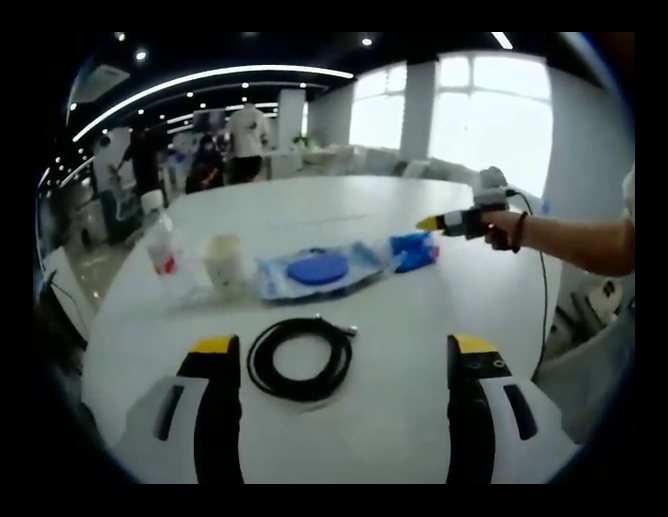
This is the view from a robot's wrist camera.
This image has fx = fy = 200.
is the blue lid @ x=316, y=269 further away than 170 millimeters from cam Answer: Yes
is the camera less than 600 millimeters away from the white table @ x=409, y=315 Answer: Yes
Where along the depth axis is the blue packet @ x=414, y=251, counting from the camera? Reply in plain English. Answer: 397 millimeters or so.
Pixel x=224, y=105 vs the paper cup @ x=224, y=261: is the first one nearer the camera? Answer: No
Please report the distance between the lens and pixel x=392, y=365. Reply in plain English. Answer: It's roughly 201 millimeters from the lens.
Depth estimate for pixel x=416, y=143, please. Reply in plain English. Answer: About 2586 millimeters from the camera.
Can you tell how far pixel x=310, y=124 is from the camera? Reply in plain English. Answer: It's 5722 millimeters away.
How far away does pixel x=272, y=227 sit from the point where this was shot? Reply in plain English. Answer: Estimated at 482 millimeters.
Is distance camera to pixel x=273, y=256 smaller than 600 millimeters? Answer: Yes
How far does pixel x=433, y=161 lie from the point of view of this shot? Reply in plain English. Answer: Roughly 2427 millimeters from the viewpoint.
